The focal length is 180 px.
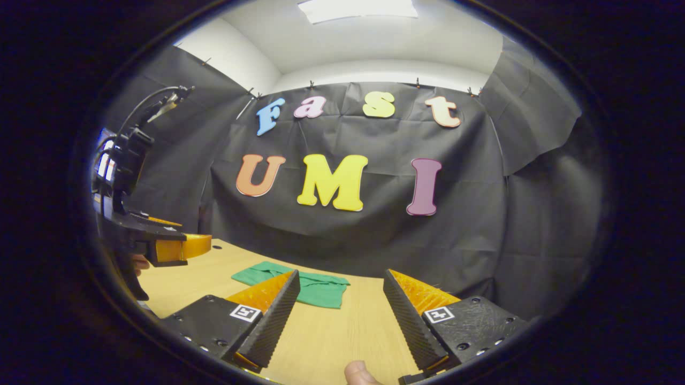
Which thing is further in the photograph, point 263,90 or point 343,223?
point 263,90

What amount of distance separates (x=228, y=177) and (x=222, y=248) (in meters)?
0.50

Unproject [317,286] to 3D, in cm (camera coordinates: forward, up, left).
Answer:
(53.8, -36.6, 10.1)

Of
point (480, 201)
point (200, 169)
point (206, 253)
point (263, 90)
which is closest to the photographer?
point (206, 253)

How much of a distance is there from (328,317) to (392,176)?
700 mm

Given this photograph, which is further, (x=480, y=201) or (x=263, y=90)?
(x=263, y=90)

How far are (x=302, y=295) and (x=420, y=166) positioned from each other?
0.79 m

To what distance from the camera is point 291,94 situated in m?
1.07

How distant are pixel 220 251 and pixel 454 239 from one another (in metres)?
1.11

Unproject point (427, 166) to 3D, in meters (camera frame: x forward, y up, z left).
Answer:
(0.747, 0.175, -0.401)

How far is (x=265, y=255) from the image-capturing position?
82.5cm

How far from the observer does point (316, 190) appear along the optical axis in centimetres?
85.8

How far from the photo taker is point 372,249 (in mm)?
769

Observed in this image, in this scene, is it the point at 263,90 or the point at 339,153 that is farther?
the point at 263,90

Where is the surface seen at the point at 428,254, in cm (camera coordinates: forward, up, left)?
(69.6, -30.6, -39.5)

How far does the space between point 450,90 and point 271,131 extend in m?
1.30

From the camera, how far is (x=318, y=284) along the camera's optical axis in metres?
0.56

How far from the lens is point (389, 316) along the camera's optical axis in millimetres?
361

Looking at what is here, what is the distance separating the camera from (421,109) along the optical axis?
2.664 feet

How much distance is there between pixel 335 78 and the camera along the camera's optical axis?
4.203 feet

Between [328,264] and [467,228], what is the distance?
0.71 m

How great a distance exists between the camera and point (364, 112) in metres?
0.89

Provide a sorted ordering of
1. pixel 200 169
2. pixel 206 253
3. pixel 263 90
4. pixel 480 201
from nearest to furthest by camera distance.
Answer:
1. pixel 206 253
2. pixel 480 201
3. pixel 200 169
4. pixel 263 90
